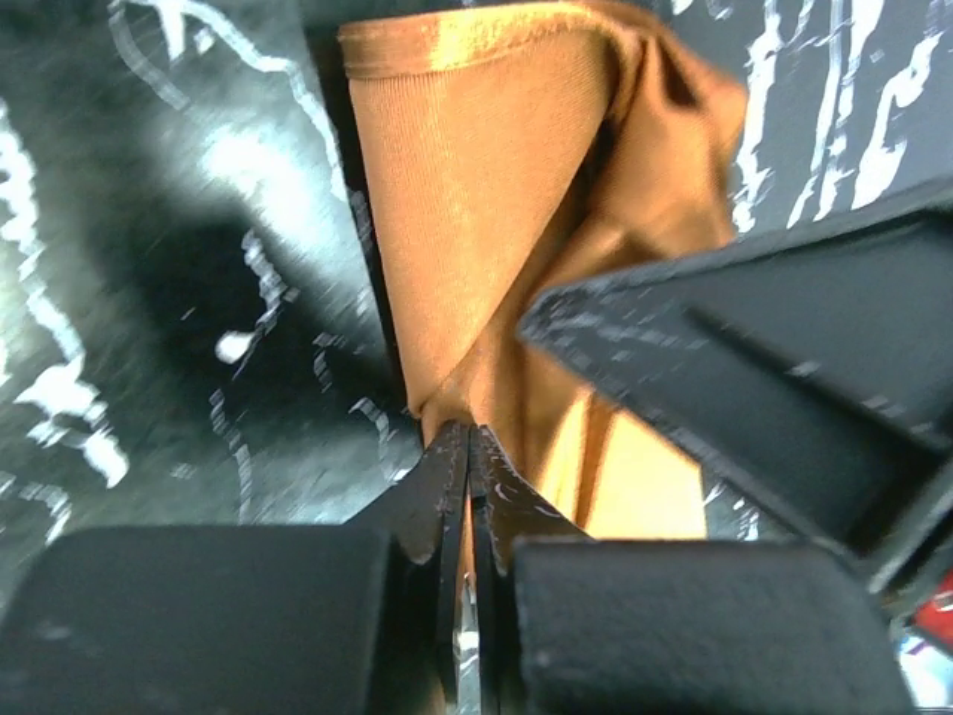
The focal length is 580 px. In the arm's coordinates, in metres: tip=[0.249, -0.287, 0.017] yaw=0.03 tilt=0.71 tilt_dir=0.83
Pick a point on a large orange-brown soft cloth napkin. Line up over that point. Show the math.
Large orange-brown soft cloth napkin: at (547, 142)
Where the gripper would land: (456, 425)
Offset right in the picture ~ 0.012 m
Offset up in the picture ~ 0.072 m
Picture right, in the arm's axes = (cos(yaw), sin(yaw)) = (cos(0.03), sin(0.03)) = (1.000, 0.030)
Picture up, in the arm's axes = (-sin(yaw), cos(yaw)) = (-0.030, 1.000)
Move = offset right * picture right + offset up * picture up = 0.012 * (1.000, 0.030) + 0.072 * (-0.030, 1.000) = (0.010, 0.072) m
Target = tip + move = (0.249, -0.287) + (0.010, 0.072) = (0.259, -0.215) m
Length of the move = sqrt(0.010**2 + 0.072**2) = 0.073 m
Lined up already (within 0.02 m)? 0.073 >= 0.02, so no
